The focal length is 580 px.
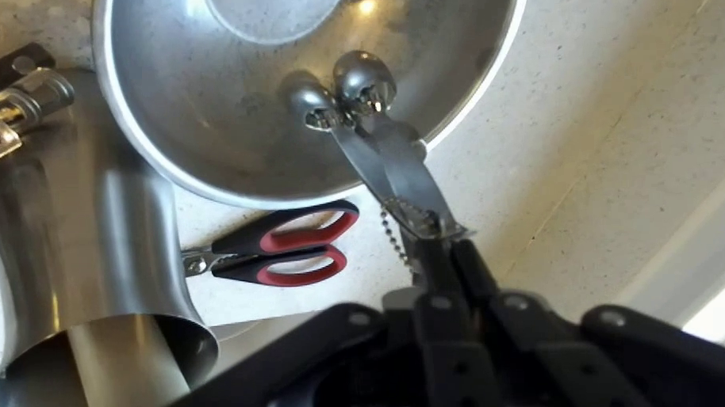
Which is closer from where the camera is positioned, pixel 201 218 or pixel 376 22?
pixel 376 22

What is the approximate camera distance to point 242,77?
1.045ft

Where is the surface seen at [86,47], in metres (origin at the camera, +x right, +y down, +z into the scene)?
(-0.138, -0.078, 0.286)

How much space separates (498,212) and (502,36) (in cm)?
29.3

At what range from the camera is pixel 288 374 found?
0.099 meters

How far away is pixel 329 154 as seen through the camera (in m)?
0.332

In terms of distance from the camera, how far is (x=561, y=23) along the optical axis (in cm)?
42.4

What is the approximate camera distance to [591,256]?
58.0 centimetres

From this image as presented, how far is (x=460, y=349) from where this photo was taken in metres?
0.102

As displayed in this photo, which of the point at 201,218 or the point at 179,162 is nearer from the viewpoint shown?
the point at 179,162

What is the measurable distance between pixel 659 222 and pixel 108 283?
46.8 cm

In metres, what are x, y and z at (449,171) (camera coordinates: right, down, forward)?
(0.072, -0.027, 0.490)

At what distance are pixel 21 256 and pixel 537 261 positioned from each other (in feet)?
1.707

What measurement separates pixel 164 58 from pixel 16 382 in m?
0.155

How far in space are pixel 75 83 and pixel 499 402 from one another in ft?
0.848

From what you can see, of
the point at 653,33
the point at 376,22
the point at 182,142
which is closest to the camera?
the point at 182,142

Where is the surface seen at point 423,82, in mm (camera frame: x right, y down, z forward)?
(34, -68, 332)

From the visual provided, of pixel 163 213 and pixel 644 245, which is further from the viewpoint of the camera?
pixel 644 245

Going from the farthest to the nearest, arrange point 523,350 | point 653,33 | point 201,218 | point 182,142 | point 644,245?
point 644,245, point 653,33, point 201,218, point 182,142, point 523,350

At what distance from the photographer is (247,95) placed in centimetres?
32.1

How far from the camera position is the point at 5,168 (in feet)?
0.803

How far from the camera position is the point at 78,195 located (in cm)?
24.2

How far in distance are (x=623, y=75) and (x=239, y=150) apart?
13.76 inches
